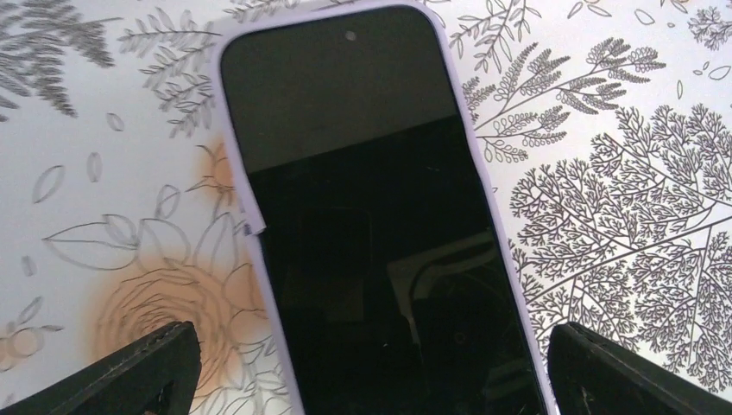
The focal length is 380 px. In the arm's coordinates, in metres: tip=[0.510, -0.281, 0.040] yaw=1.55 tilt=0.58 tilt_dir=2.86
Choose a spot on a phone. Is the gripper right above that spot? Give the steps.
Phone: pixel (380, 251)
Where the gripper would land: (366, 330)
Error right in the picture ≈ 0.004 m
Error up in the picture ≈ 0.023 m
Picture right, in the arm's axes = (cos(yaw), sin(yaw)) = (cos(1.55), sin(1.55)) = (0.021, 1.000)
Picture up, in the arm's axes = (-sin(yaw), cos(yaw)) = (-1.000, 0.021)
Move = error right · picture right + error up · picture up = 0.004 · (0.021, 1.000) + 0.023 · (-1.000, 0.021) = (-0.023, 0.004) m
Goal = tip + move = (0.510, -0.281) + (-0.023, 0.004) = (0.487, -0.277) m
Distance to move = √((-0.023)² + 0.004²) = 0.023 m
Lined up (within 0.02 m)? 0.023 ≥ 0.02, so no
